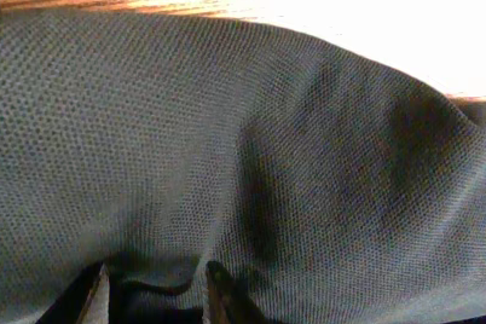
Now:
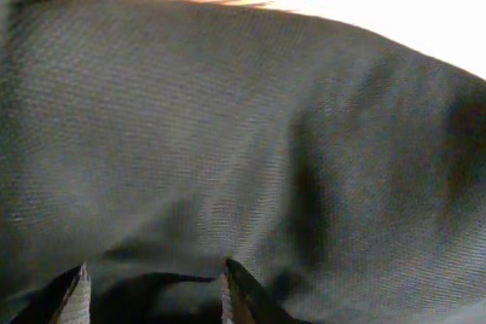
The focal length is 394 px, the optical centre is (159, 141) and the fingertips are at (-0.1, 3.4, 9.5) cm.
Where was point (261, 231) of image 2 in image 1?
[218, 234]
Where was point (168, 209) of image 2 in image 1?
[122, 220]
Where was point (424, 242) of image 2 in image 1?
[371, 239]
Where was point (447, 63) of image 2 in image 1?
[387, 66]
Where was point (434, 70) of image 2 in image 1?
[375, 72]
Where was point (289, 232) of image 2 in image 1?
[244, 234]
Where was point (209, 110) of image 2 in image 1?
[155, 117]
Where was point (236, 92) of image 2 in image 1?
[181, 98]
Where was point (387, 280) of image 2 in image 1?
[338, 277]
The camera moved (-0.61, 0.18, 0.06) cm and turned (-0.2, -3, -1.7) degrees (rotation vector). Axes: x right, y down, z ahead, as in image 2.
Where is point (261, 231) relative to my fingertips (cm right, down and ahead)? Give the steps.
In image 1: (218, 234)
Lens distortion: small
Corrected for the turn = (218, 234) rotated by (0.2, 3, 1.7) degrees = (236, 235)
Parallax in x = 236 - 261 = -25 px
Pixels from centre = 236 - 159 = 77 px
Depth = (focal length · move right - pixels from centre · move ahead) / parallax = (394 · (-0.61) - 77 · 0.06) / (-25) = (-240.34 - 4.62) / (-25) = -244.96 / (-25) = 9.8 cm
Right of the camera = (x - centre x) · depth / focal length = (261 - 159) · 9.8 / 394 = 2.5 cm
Down from the camera = (y - centre y) · depth / focal length = (231 - 141) · 9.8 / 394 = 2.2 cm
Offset = (right, down, depth) - fingertips = (2.5, 2.2, 9.8) - (-0.1, 3.4, 9.5) = (2.6, -1.2, 0.3) cm
Would the fingertips close on that exact spot? maybe
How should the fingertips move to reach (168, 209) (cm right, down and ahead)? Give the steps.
In image 1: (122, 220)
Lens distortion: small
Corrected for the turn = (122, 220) rotated by (0.2, 3, 1.7) degrees = (140, 217)
Parallax in x = 140 - 168 = -28 px
Pixels from centre = 140 - 159 = -19 px
Depth = (focal length · move right - pixels from centre · move ahead) / parallax = (394 · (-0.61) - (-19) · 0.06) / (-28) = (-240.34 - (-1.14)) / (-28) = -239.2 / (-28) = 8.5 cm
Right of the camera = (x - centre x) · depth / focal length = (168 - 159) · 8.5 / 394 = 0.2 cm
Down from the camera = (y - centre y) · depth / focal length = (209 - 141) · 8.5 / 394 = 1.5 cm
Offset = (right, down, depth) - fingertips = (0.2, 1.5, 8.5) - (-0.1, 3.4, 9.5) = (0.3, -1.9, -1.0) cm
Would the fingertips close on that exact spot? no
